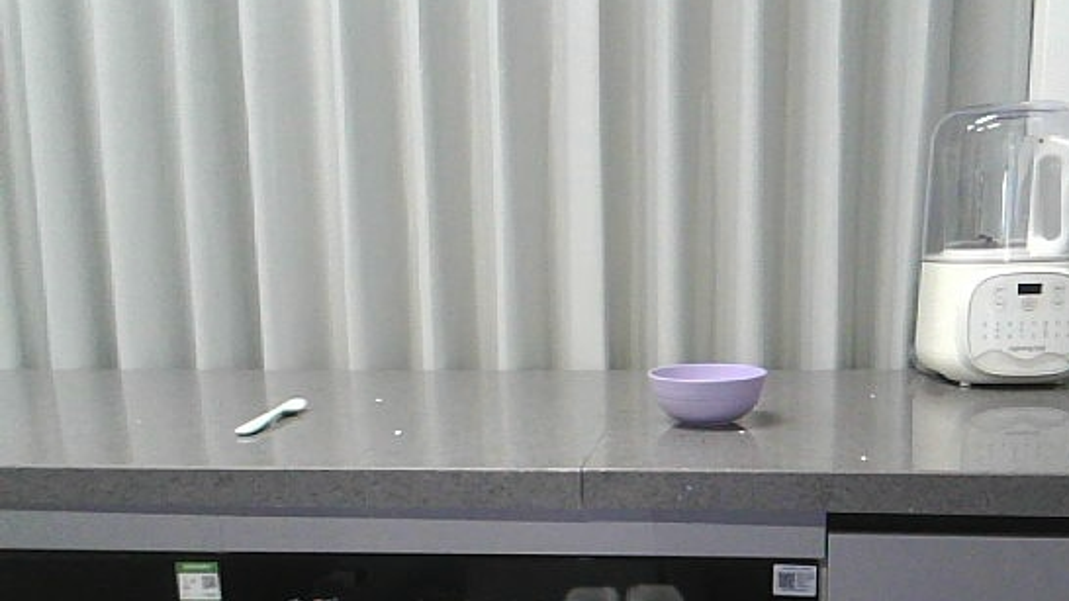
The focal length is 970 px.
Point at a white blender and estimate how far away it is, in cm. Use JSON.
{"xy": [1003, 243], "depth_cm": 129.0}
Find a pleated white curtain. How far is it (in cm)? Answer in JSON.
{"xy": [492, 173], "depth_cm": 148.9}
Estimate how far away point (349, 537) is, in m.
0.939
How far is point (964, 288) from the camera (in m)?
1.248
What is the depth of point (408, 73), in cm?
148.2
